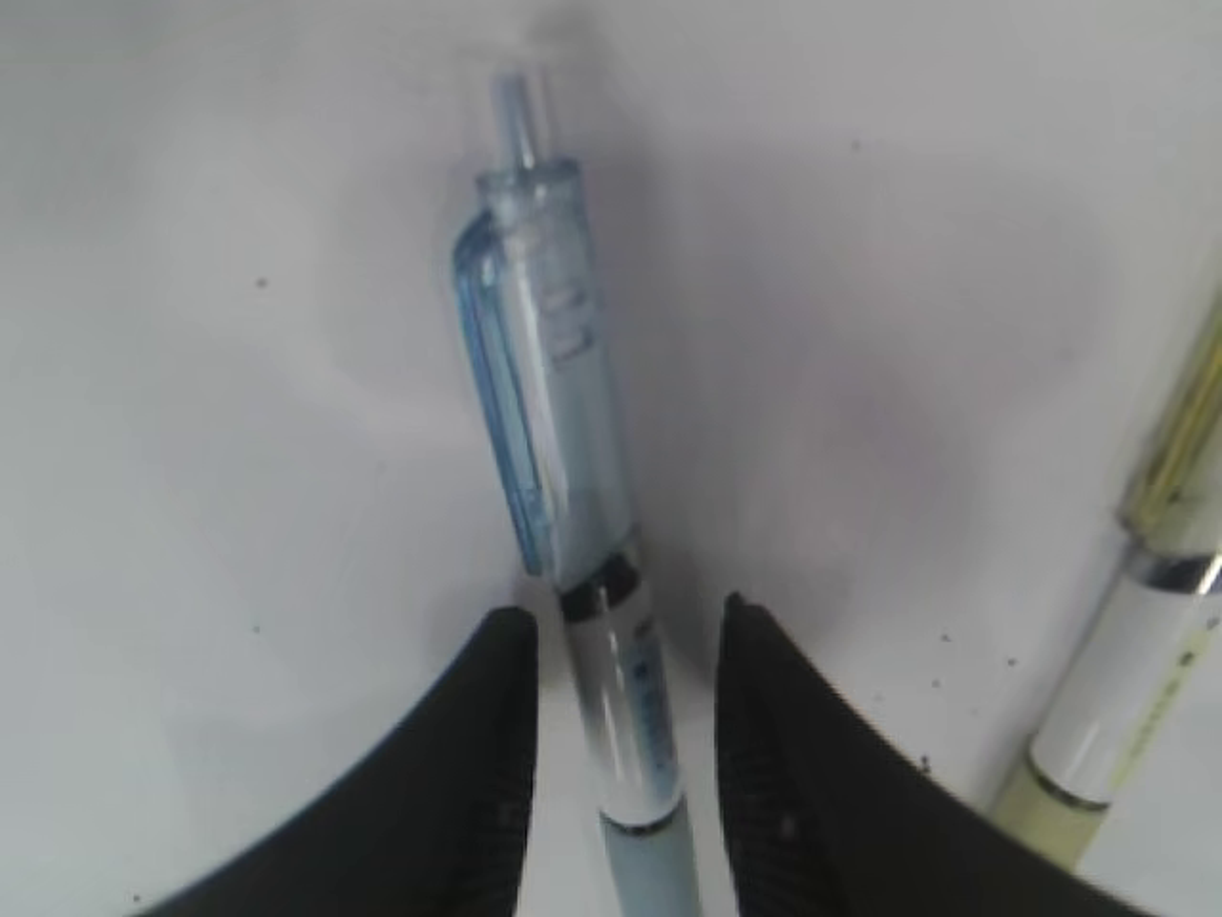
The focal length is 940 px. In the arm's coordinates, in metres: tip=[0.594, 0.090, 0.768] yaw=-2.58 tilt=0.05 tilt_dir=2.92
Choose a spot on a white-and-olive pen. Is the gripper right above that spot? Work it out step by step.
White-and-olive pen: at (1146, 633)
Spot straight below the gripper: (630, 672)
Error right in the image ~ 0.063 m
Error up in the image ~ 0.008 m
Image right, in the arm's axes = (cos(yaw), sin(yaw)) = (cos(-2.58), sin(-2.58)) = (-0.846, -0.533)
Image up, in the arm's axes = (-sin(yaw), cos(yaw)) = (0.533, -0.846)
Move = error right * image right + error up * image up = 0.063 * (-0.846, -0.533) + 0.008 * (0.533, -0.846) = (-0.049, -0.040) m
Goal = tip + move = (0.594, 0.090) + (-0.049, -0.040) = (0.545, 0.050) m
Length of the move = sqrt((-0.049)**2 + (-0.040)**2) = 0.063 m
Lined up (within 0.02 m)? 0.063 >= 0.02, so no
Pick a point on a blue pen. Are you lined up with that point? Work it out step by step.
Blue pen: at (575, 575)
Spot straight below the gripper: (630, 672)
Error right in the image ~ -0.007 m
Error up in the image ~ 0.016 m
Image right, in the arm's axes = (cos(yaw), sin(yaw)) = (cos(-2.58), sin(-2.58)) = (-0.846, -0.533)
Image up, in the arm's axes = (-sin(yaw), cos(yaw)) = (0.533, -0.846)
Move = error right * image right + error up * image up = -0.007 * (-0.846, -0.533) + 0.016 * (0.533, -0.846) = (0.014, -0.010) m
Goal = tip + move = (0.594, 0.090) + (0.014, -0.010) = (0.608, 0.080) m
Length of the move = sqrt(0.014**2 + (-0.010)**2) = 0.017 m
Lined up (within 0.02 m)? 0.017 < 0.02, so yes
